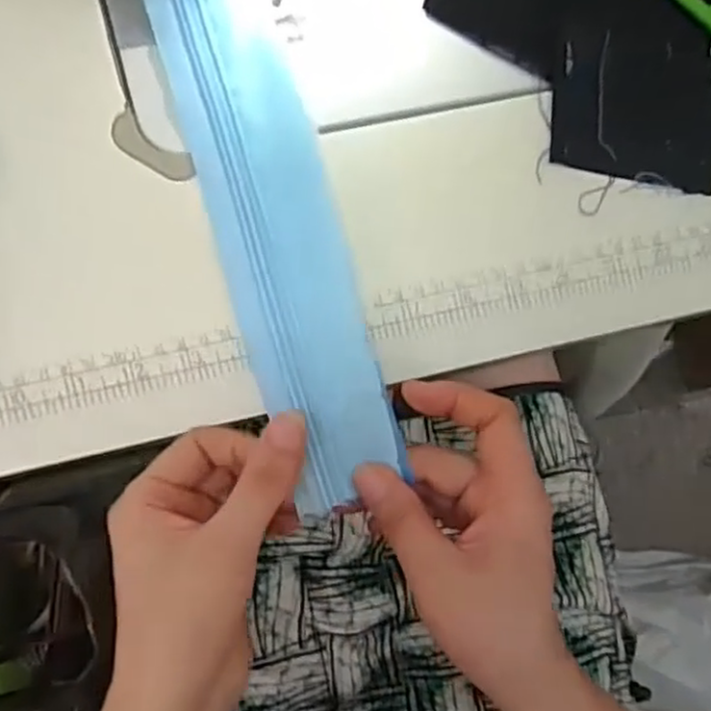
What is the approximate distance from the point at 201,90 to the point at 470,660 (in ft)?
0.920

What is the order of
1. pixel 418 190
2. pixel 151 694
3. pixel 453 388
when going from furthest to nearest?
pixel 418 190
pixel 453 388
pixel 151 694

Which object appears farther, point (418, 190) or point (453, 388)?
point (418, 190)

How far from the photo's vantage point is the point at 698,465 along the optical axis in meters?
1.008

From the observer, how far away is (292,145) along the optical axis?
1.104 ft

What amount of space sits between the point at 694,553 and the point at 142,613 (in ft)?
3.169

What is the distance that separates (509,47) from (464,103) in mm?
37

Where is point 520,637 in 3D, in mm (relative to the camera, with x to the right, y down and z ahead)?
(71, 122, 284)

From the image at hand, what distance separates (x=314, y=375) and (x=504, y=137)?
14.6cm

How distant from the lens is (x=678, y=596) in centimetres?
88.1

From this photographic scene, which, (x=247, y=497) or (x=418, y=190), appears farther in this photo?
(x=418, y=190)

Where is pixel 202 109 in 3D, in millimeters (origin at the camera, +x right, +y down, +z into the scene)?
(-67, -109, 340)

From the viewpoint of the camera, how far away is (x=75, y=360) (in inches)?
12.99

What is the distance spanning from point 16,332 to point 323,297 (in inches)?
5.40

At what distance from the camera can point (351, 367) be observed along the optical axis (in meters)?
0.319

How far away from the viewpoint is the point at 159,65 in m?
0.345

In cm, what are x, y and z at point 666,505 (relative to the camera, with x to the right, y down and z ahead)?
(48.0, 23.1, 101.7)

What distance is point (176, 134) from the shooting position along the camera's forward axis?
1.122 feet

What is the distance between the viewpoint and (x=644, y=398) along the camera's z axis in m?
1.009

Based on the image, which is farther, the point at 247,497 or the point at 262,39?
the point at 262,39

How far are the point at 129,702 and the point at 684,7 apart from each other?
396 mm

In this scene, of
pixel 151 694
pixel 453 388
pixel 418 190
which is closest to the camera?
pixel 151 694

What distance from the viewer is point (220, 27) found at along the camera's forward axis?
0.344m
